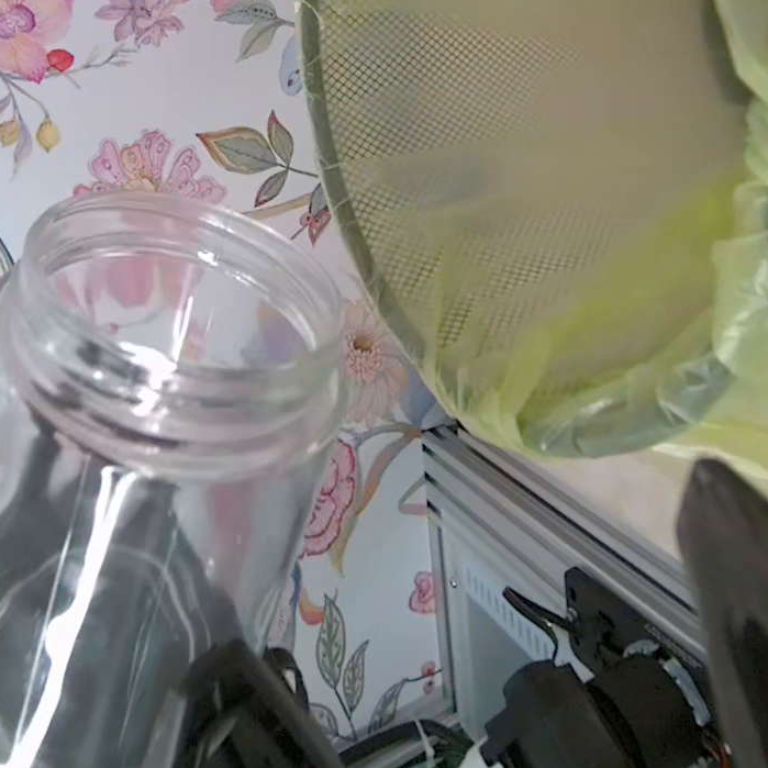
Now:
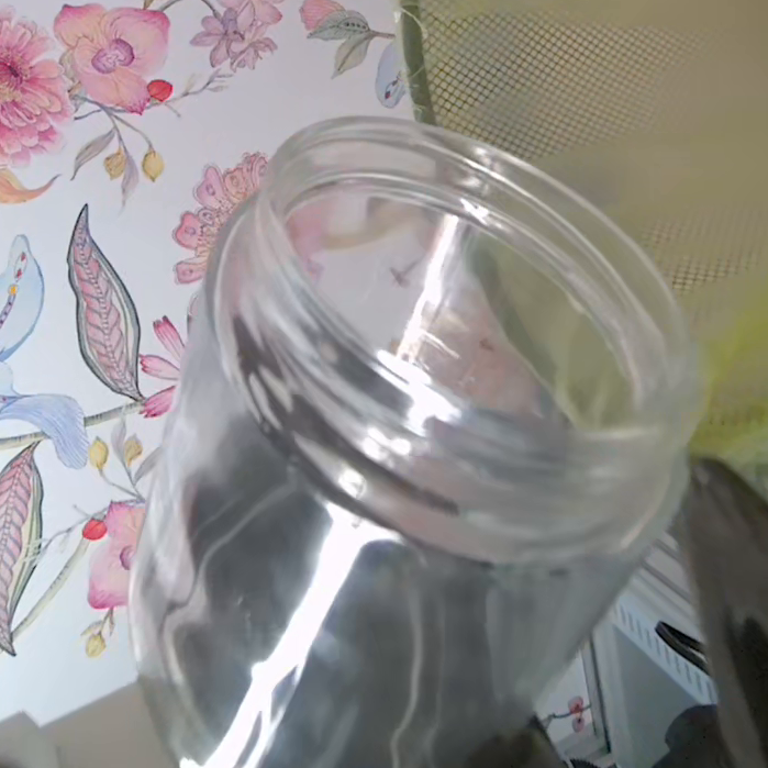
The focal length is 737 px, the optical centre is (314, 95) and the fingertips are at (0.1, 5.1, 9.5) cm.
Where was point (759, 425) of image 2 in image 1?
[580, 394]
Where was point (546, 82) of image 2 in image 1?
[432, 80]
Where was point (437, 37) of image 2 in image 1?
[334, 30]
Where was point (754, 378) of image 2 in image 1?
[583, 355]
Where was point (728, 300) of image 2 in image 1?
[572, 287]
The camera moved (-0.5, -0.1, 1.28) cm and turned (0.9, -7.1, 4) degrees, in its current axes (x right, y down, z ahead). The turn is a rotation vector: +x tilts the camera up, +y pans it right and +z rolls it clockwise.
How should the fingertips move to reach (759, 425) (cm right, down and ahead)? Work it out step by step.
Same point in image 1: (580, 394)
Lens distortion: small
Without the rotation = (580, 394) rotated by (-0.9, 7.1, -4) degrees = (713, 401)
Parallax in x = 713 - 759 = -46 px
Pixels from centre = 713 - 314 = 399 px
Depth = (focal length * move right - pixels from centre * move ahead) / parallax = (737 * (-0.5) - 399 * 1.28) / (-46) = (-368.5 - 510.72) / (-46) = -879.22 / (-46) = 19.1 cm
Right of the camera ~ 11.6 cm
Down from the camera ~ 8.0 cm
Offset = (right, down, depth) - fingertips = (11.6, 8.0, 19.1) - (0.1, 5.1, 9.5) = (11.5, 2.9, 9.6) cm
Between the fingers? no
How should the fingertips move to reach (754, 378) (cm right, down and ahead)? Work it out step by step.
Same point in image 1: (583, 355)
Lens distortion: small
Without the rotation = (583, 355) rotated by (-0.9, 7.1, -4) degrees = (713, 360)
Parallax in x = 713 - 754 = -41 px
Pixels from centre = 713 - 314 = 399 px
Depth = (focal length * move right - pixels from centre * move ahead) / parallax = (737 * (-0.5) - 399 * 1.28) / (-41) = (-368.5 - 510.72) / (-41) = -879.22 / (-41) = 21.4 cm
Right of the camera ~ 12.8 cm
Down from the camera ~ 7.7 cm
Offset = (right, down, depth) - fingertips = (12.8, 7.7, 21.4) - (0.1, 5.1, 9.5) = (12.7, 2.6, 11.9) cm
Between the fingers? no
